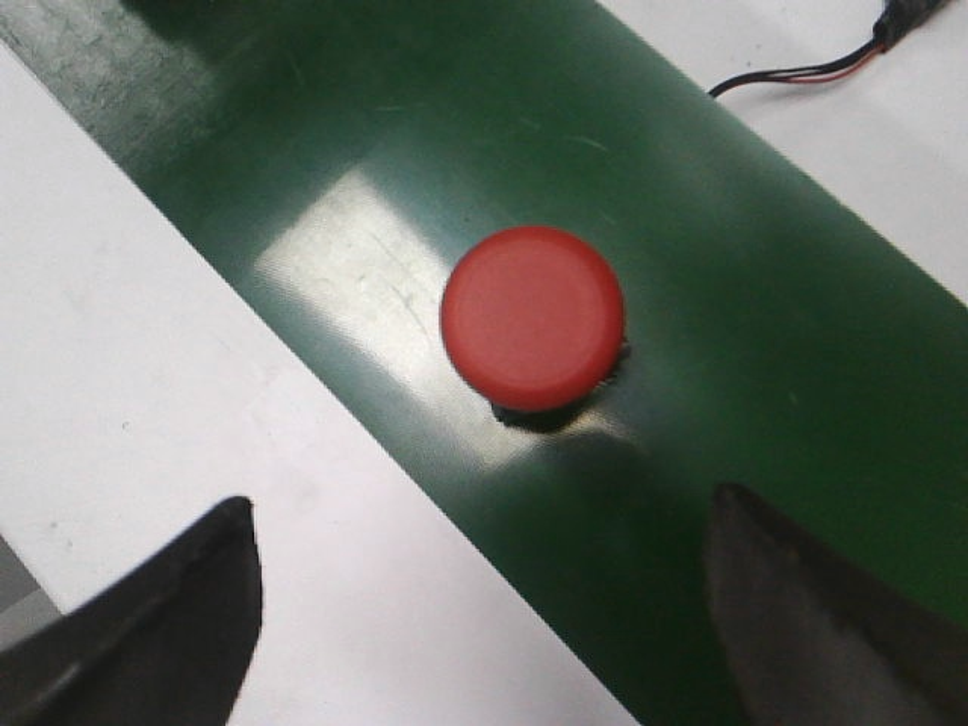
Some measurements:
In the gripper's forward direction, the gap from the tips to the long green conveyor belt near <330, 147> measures 152 millimetres.
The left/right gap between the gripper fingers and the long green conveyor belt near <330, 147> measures 52 millimetres left.
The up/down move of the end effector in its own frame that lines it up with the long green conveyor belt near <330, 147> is 46 millimetres up.
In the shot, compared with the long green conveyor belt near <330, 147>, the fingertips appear lower.
